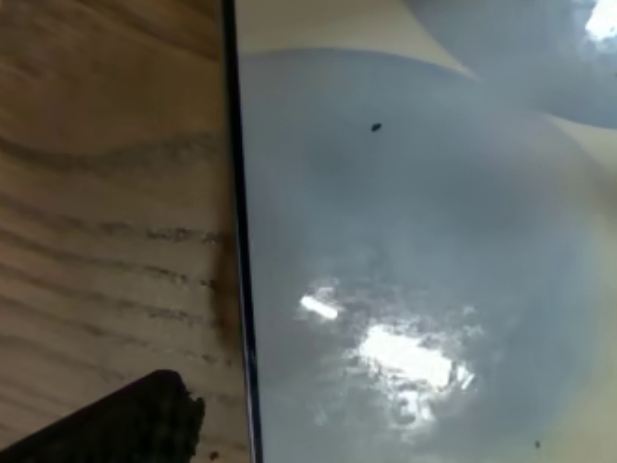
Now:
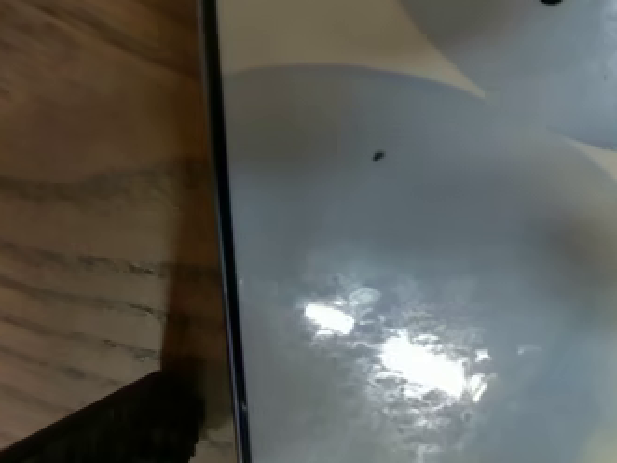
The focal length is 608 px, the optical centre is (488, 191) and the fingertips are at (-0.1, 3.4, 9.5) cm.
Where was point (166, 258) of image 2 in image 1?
[183, 224]
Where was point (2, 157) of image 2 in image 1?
[33, 131]
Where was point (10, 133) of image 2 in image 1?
[40, 109]
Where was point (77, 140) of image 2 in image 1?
[102, 116]
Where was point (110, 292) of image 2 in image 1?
[129, 255]
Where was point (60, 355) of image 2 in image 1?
[81, 314]
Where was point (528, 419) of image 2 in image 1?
[509, 368]
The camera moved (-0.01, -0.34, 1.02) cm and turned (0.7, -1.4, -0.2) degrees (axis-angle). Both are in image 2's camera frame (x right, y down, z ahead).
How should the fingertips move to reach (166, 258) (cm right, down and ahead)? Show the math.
Match in image 1: (183, 224)
Lens distortion: small
With the camera's turn undone = (183, 224) rotated by (-0.7, 1.4, 0.2) degrees = (201, 230)
Parallax in x = 201 - 166 = 35 px
Pixels from centre = 201 - 488 = -287 px
Depth = (focal length * move right - pixels from centre * move ahead) / parallax = (608 * (-0.01) - (-287) * 1.02) / 35 = (-6.08 - (-292.74)) / 35 = 286.66 / 35 = 8.2 cm
Right of the camera = (x - centre x) * depth / focal length = (166 - 488) * 8.2 / 608 = -4.3 cm
Down from the camera = (y - centre y) * depth / focal length = (258 - 191) * 8.2 / 608 = 0.9 cm
From the fingertips = (right, down, depth) - fingertips = (-4.3, 0.9, 8.2) - (-0.1, 3.4, 9.5) = (-4.2, -2.5, -1.3) cm
Between the fingers? no
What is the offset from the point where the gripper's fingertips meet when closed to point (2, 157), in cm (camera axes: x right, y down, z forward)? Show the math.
Match in image 1: (33, 131)
Lens distortion: small
With the camera's turn undone = (33, 131) rotated by (-0.7, 1.4, 0.2) degrees = (56, 138)
Parallax in x = 56 - 2 = 54 px
Pixels from centre = 56 - 488 = -432 px
Depth = (focal length * move right - pixels from centre * move ahead) / parallax = (608 * (-0.01) - (-432) * 1.02) / 54 = (-6.08 - (-440.64)) / 54 = 434.56 / 54 = 8.0 cm
Right of the camera = (x - centre x) * depth / focal length = (2 - 488) * 8.0 / 608 = -6.4 cm
Down from the camera = (y - centre y) * depth / focal length = (157 - 191) * 8.0 / 608 = -0.4 cm
From the fingertips = (right, down, depth) - fingertips = (-6.4, -0.4, 8.0) - (-0.1, 3.4, 9.5) = (-6.3, -3.8, -1.5) cm
Between the fingers? no
